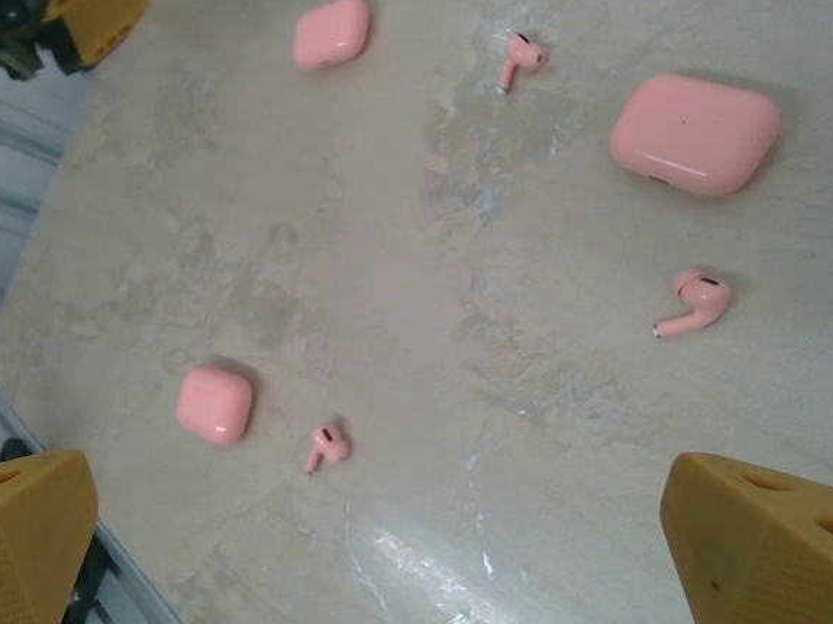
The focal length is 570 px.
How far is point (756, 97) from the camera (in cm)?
22.5
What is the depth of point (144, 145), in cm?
53.6
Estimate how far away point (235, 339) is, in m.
0.392
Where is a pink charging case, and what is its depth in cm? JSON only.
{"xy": [693, 135], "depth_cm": 23.2}
